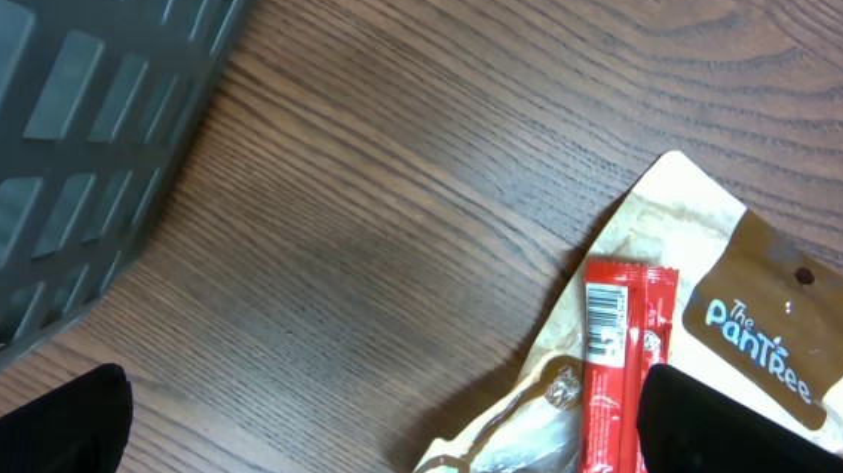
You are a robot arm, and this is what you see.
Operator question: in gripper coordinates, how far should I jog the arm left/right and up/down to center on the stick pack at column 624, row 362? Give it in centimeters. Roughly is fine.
10 centimeters to the right, then 6 centimeters down
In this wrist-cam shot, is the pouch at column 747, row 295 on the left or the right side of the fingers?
right
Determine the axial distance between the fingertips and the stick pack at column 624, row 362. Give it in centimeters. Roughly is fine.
roughly 8 centimeters
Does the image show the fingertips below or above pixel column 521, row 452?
above
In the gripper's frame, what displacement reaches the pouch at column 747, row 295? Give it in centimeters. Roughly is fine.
16 centimeters to the right, then 4 centimeters down, then 10 centimeters forward
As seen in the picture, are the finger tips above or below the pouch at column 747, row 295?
below
